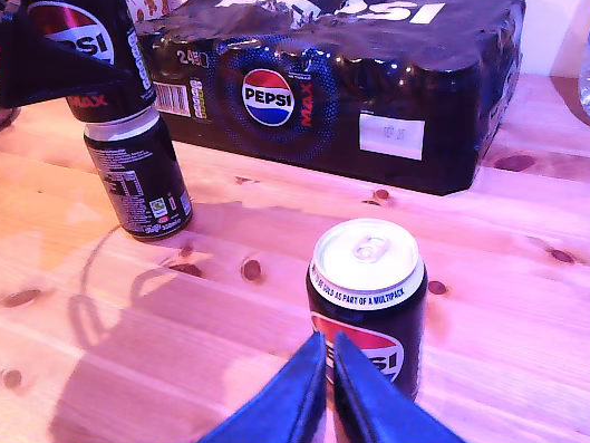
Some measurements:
How far from the camera would you say pixel column 254, row 385 is? Report lengths in inches.
About 13.2 in
Give me the range from the camera to pixel column 560, row 184. Report lengths in inches.
About 18.3 in
Give the depth of pixel column 95, row 415 relative to the camera. Report lengths in inches.
About 13.1 in
